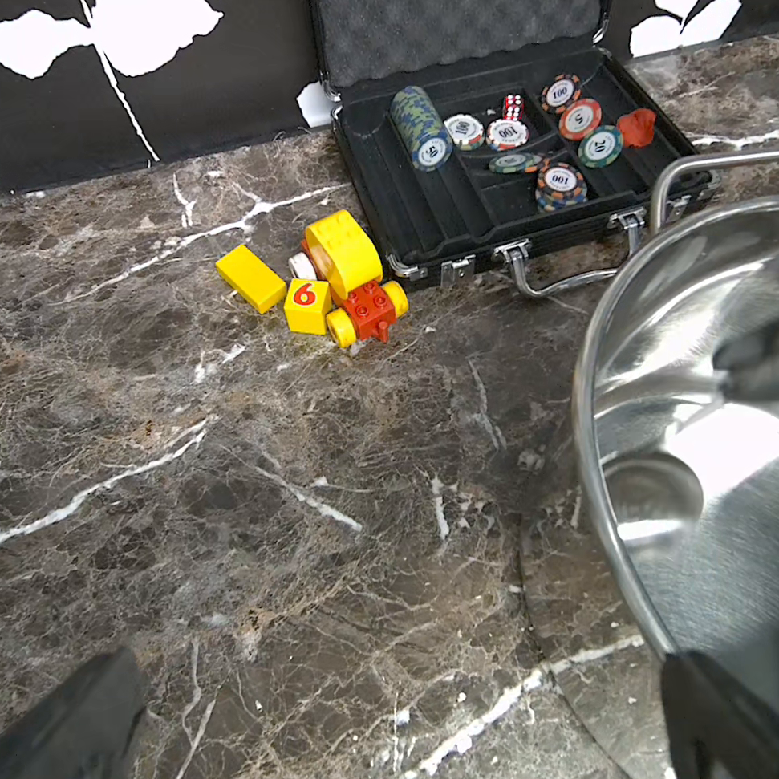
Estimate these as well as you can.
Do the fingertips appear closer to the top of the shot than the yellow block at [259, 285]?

no

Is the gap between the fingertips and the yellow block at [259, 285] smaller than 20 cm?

no

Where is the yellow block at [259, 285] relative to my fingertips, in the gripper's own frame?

11.2 cm left, 5.3 cm down and 35.7 cm forward

